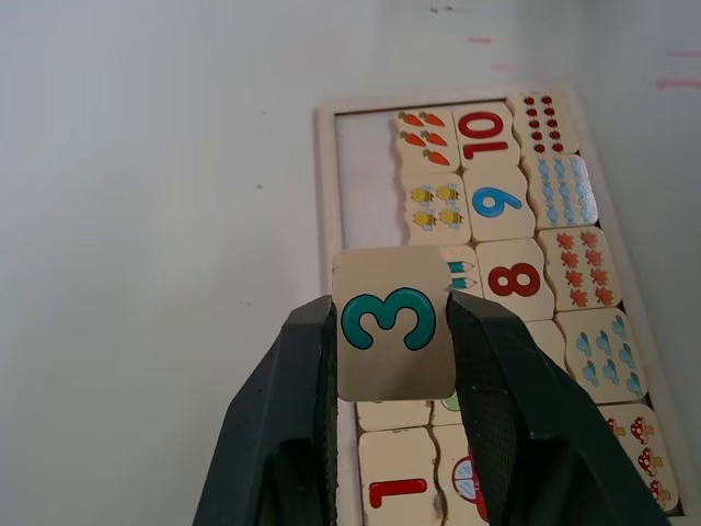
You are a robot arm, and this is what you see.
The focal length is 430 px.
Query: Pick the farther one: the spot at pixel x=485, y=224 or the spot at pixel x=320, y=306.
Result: The spot at pixel x=485, y=224
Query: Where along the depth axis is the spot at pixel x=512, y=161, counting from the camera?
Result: Roughly 0.197m
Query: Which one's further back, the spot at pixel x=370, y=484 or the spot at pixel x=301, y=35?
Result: The spot at pixel x=301, y=35
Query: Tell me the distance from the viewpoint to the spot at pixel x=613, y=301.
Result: Roughly 0.173m
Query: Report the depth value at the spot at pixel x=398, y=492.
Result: Roughly 0.153m
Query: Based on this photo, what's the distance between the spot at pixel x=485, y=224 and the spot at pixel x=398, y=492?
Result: Roughly 0.112m
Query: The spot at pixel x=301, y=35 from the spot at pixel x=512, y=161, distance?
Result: Roughly 0.132m
